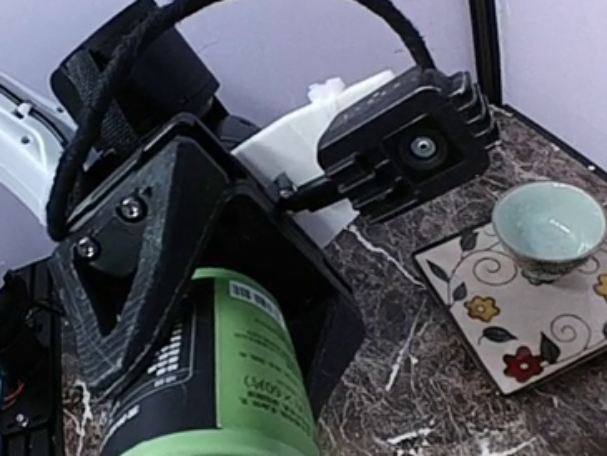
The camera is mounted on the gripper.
> Tell me the depth offset from the point at x=122, y=446 to the point at x=306, y=333.
9.5 cm
> Tell me whether the point at x=0, y=200 is closer to the camera than the point at x=261, y=370. Reply YES or NO.
NO
> Give me the range from the camera to the point at x=454, y=183.
17.4 cm
